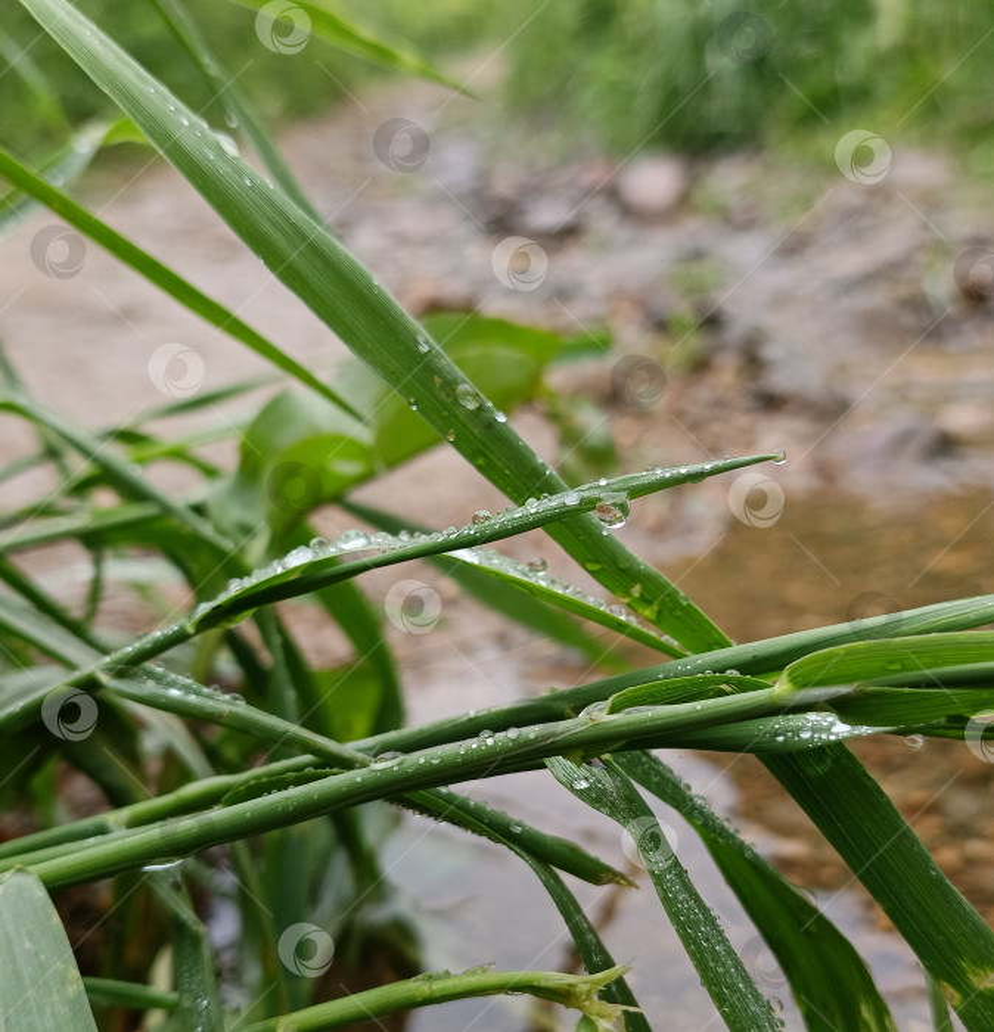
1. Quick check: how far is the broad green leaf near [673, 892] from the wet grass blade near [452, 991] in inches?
1.9 inches
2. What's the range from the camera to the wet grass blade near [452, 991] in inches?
11.9 inches
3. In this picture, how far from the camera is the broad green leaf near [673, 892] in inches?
12.0 inches
